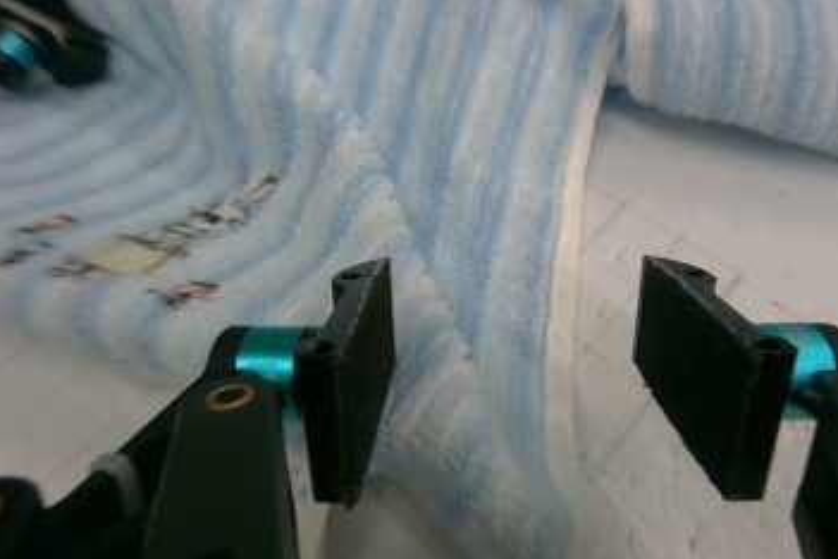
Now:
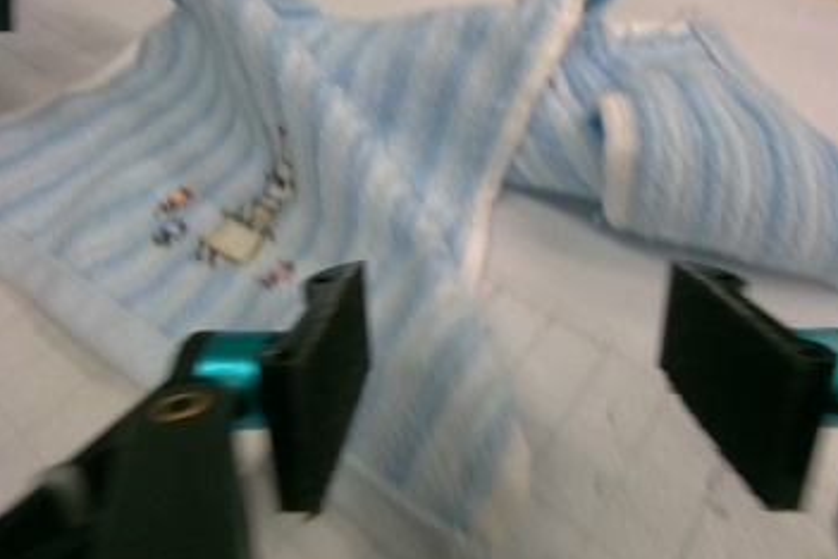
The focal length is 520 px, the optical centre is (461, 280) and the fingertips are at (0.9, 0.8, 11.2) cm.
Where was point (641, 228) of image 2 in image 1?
[663, 105]
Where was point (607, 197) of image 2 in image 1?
[630, 77]
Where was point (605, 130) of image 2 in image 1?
[626, 15]
